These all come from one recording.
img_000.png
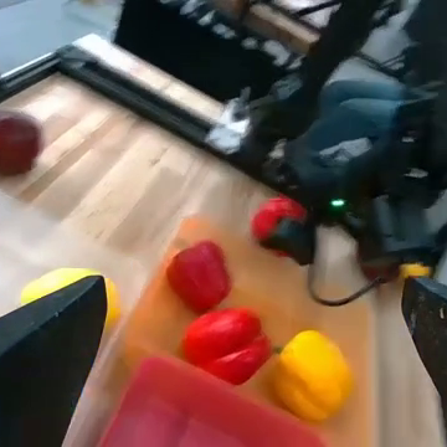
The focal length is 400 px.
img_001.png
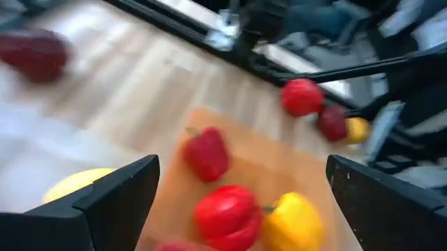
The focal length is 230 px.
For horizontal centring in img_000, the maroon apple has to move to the right.
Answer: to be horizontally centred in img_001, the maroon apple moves left.
